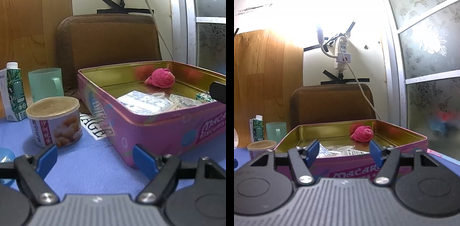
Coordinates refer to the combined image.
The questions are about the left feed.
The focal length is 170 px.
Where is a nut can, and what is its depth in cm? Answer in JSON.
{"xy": [54, 121], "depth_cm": 21.5}
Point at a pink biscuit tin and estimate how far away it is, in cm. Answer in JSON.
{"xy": [157, 131], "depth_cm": 16.1}
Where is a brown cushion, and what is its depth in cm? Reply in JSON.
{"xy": [106, 40], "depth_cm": 44.5}
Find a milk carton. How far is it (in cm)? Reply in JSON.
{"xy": [12, 91], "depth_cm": 32.2}
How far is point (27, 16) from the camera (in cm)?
36.4
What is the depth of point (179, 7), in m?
0.481
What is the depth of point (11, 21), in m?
0.352
